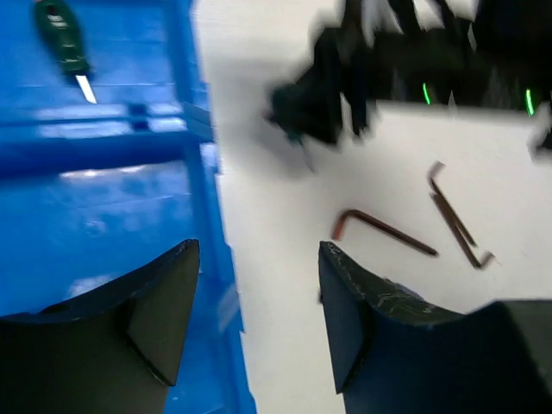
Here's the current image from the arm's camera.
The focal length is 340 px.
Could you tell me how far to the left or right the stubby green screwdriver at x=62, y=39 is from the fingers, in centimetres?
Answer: Left by 16.8 cm.
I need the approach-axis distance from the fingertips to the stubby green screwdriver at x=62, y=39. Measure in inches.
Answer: Approx. 8.0 in.
